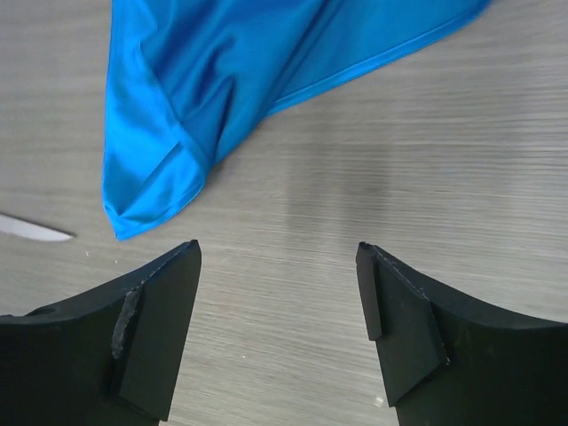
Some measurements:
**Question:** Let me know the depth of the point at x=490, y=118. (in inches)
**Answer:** Close to 8.4 inches.

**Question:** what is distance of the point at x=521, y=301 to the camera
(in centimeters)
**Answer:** Estimated at 21.9 centimeters.

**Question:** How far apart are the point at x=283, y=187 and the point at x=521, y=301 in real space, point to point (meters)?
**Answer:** Close to 0.174 meters.

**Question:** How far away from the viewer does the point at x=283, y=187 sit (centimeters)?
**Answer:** Estimated at 25.8 centimeters.

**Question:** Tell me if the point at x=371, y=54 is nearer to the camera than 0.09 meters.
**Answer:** No.

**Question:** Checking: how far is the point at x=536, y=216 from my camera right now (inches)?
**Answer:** 8.3 inches.

